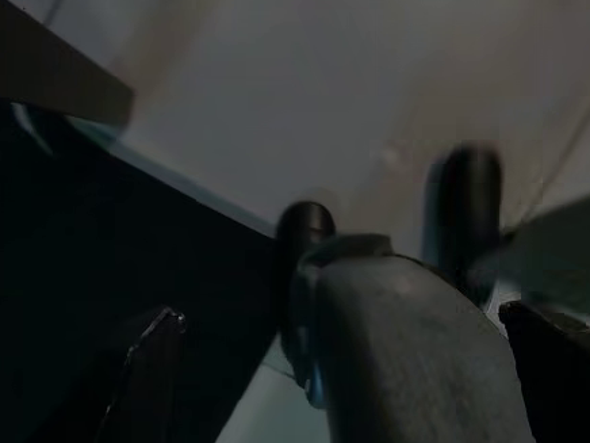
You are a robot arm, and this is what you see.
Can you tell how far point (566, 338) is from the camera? About 89 millimetres.
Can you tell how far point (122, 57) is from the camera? About 585 millimetres.
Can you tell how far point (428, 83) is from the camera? About 646 millimetres.
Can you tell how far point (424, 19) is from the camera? About 638 millimetres.
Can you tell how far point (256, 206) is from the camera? About 618 millimetres.
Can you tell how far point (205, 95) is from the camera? About 606 millimetres.
